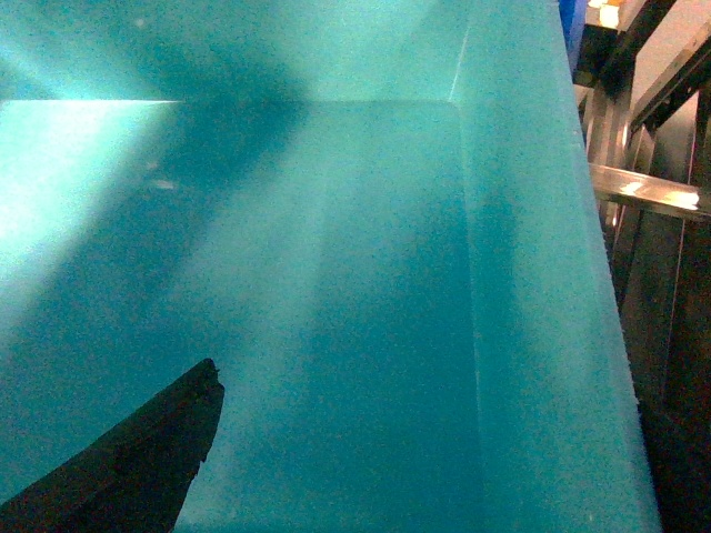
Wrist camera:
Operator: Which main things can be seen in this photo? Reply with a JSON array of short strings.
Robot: ["teal bin", "dark gripper finger", "metal bars"]
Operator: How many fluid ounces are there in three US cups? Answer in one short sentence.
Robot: Three US cups hold 24 US fluid ounces.
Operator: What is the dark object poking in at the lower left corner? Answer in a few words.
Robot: A gripper finger
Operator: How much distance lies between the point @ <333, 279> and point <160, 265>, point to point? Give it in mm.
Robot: 83 millimeters or so.
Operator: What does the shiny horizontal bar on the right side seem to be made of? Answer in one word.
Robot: Metal
